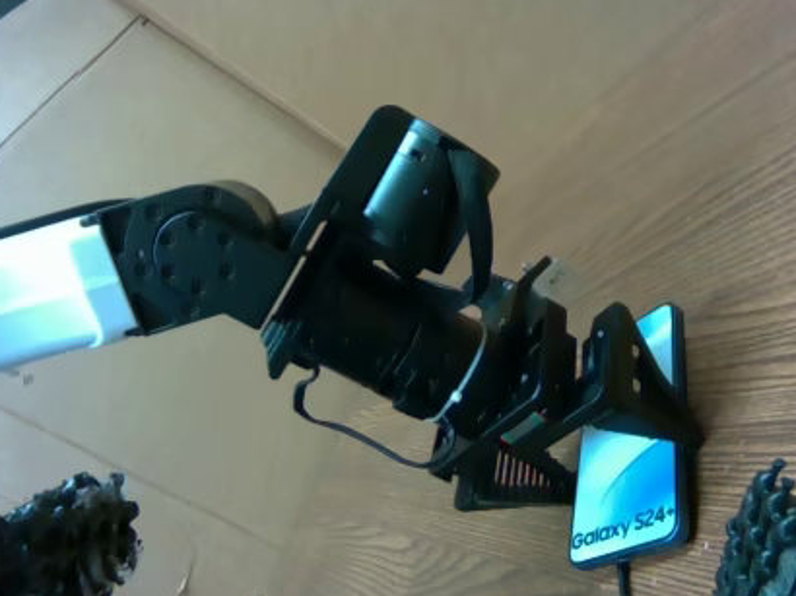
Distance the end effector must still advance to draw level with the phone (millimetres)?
Estimated 191mm.
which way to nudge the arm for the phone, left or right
The answer is right.
